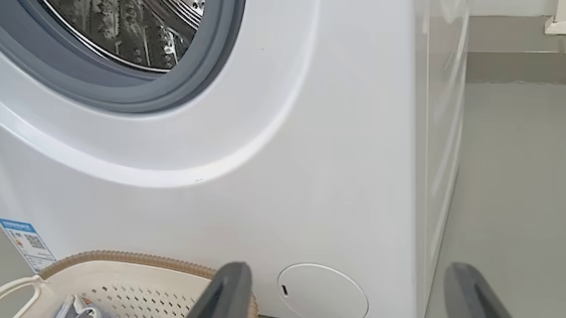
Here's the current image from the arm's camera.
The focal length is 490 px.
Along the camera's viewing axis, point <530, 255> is 0.631 m out.
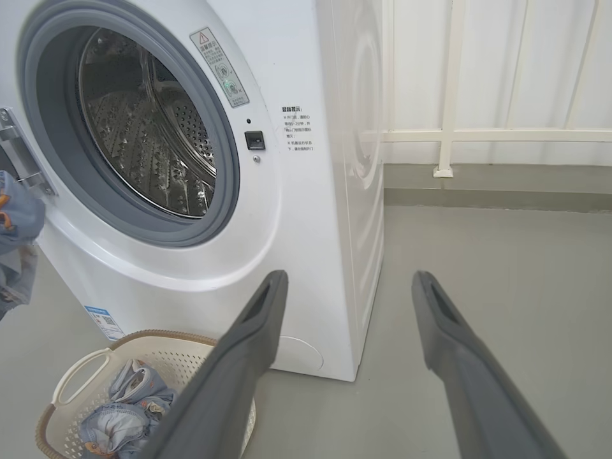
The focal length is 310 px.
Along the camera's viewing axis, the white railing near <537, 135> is 0.970 m out.
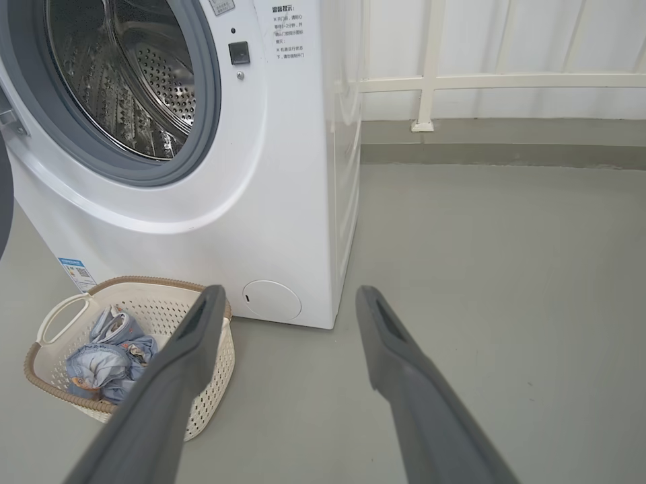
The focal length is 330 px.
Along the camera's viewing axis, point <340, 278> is 0.583 m out.
